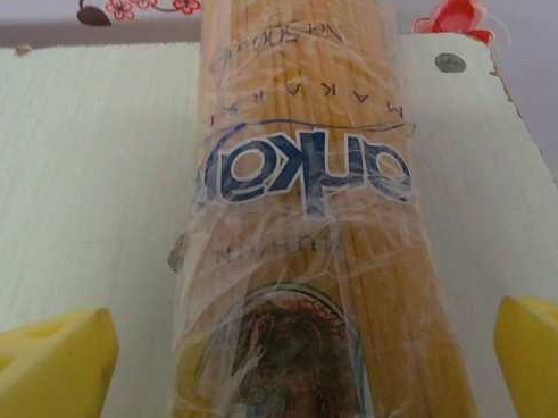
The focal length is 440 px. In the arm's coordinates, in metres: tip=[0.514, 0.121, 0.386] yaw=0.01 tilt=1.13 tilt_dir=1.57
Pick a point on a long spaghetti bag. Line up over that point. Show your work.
Long spaghetti bag: pixel (300, 197)
Going straight down, the gripper lands at: (304, 323)
Offset right in the picture ≈ 0.000 m
Offset up in the picture ≈ 0.024 m
Picture right, in the arm's axes = (cos(yaw), sin(yaw)) = (cos(0.01), sin(0.01)) = (1.000, 0.010)
Picture up, in the arm's axes = (-sin(yaw), cos(yaw)) = (-0.010, 1.000)
Move = offset right · picture right + offset up · picture up = 0.000 · (1.000, 0.010) + 0.024 · (-0.010, 1.000) = (0.000, 0.024) m
Target = tip + move = (0.514, 0.121) + (0.000, 0.024) = (0.514, 0.145) m
Length of the move = √(0.000² + 0.024²) = 0.024 m
Already lined up (within 0.02 m)? 0.024 ≥ 0.02, so no
